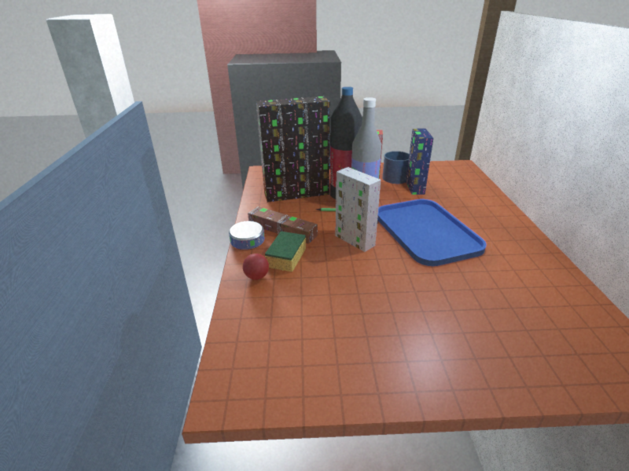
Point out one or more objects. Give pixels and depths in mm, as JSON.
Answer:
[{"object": "box", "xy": [419, 161], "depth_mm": 1134}, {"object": "ball", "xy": [255, 266], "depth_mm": 827}, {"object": "bottle", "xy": [343, 134], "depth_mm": 1060}, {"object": "mug", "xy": [395, 168], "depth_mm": 1231}]

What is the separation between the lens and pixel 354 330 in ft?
2.40

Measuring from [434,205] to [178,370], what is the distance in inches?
45.24

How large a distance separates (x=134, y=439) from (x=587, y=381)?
3.741 feet

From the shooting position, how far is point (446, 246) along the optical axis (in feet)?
3.13

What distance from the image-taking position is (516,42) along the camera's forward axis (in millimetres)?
1102

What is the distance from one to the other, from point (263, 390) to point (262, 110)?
0.70 meters

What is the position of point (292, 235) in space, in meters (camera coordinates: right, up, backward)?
(-0.053, -0.001, -0.937)

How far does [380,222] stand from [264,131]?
1.292 ft

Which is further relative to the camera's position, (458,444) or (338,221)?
(458,444)

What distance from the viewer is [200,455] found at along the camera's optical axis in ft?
4.79

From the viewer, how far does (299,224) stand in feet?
3.24

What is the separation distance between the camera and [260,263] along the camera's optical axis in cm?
83.1

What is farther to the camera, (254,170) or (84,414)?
(254,170)

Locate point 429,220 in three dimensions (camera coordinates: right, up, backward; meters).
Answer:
(0.309, 0.041, -1.060)

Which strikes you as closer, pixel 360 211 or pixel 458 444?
pixel 360 211

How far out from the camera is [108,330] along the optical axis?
1012 mm

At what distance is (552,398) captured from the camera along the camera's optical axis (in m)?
0.61
